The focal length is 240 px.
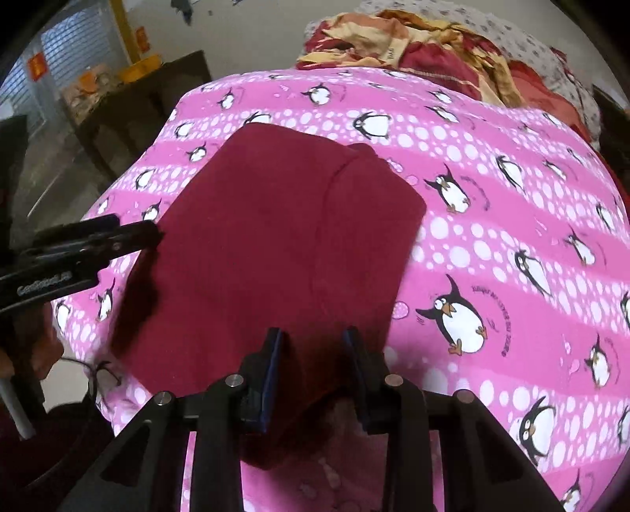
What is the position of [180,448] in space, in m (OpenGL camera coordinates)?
(-0.042, -0.057, -0.053)

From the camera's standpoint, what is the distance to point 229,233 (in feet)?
0.514

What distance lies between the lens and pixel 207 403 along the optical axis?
0.204 ft

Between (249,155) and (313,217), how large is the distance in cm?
10.2

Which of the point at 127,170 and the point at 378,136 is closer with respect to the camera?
the point at 378,136

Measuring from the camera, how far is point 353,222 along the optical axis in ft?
0.494

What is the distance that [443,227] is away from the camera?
0.196 m

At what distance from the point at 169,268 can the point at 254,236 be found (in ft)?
0.216

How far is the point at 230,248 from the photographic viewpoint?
15.1cm

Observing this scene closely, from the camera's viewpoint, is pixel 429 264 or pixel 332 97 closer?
pixel 429 264

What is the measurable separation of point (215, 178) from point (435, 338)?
0.217 meters

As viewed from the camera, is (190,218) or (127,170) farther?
(127,170)

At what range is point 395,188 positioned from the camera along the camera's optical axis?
0.158 meters

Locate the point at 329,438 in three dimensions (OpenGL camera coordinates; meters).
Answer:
(0.012, -0.102, -0.123)

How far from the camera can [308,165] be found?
0.177 m

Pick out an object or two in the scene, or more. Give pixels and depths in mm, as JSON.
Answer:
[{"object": "folded dark maroon soft-knit garment", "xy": [283, 244], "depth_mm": 150}]

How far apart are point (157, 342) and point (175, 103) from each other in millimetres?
2419

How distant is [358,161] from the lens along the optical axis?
174 mm
